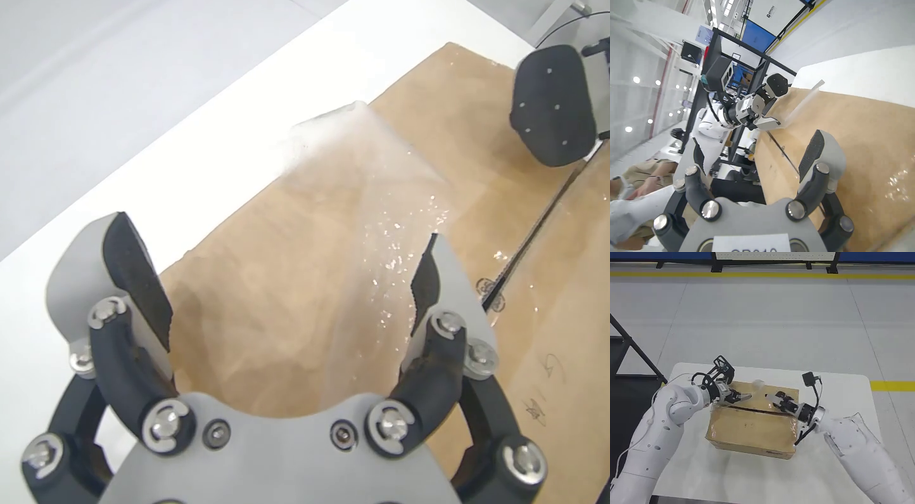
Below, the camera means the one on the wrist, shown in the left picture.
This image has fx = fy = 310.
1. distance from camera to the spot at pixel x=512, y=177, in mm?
183 millimeters
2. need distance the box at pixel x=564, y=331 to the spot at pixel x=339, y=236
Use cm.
12.5 centimeters
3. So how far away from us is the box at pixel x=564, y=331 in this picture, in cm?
16.2 centimeters
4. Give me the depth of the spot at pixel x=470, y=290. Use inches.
3.9 inches
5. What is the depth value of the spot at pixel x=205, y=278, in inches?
5.8 inches
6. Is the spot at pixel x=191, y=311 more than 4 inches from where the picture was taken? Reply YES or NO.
YES
